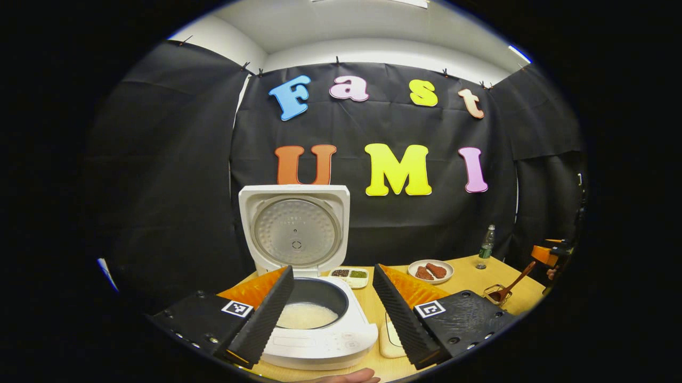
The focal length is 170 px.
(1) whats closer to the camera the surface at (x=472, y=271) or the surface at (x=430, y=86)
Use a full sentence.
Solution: From the camera's viewpoint, the closer of the surface at (x=472, y=271) and the surface at (x=430, y=86) is the surface at (x=472, y=271).
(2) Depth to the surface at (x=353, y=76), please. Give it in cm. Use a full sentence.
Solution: The camera is separated from the surface at (x=353, y=76) by 75.2 cm.
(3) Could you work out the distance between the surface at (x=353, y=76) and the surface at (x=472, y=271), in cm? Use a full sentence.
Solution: The distance separating the surface at (x=353, y=76) and the surface at (x=472, y=271) is roughly 124.9 cm.
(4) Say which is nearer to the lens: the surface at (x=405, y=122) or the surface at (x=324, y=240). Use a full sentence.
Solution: Of the two, the surface at (x=405, y=122) and the surface at (x=324, y=240), the one nearest the camera is the surface at (x=324, y=240).
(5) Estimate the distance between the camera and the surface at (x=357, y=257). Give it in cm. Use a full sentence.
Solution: Along the camera's viewing axis, the surface at (x=357, y=257) is 75.2 cm out.
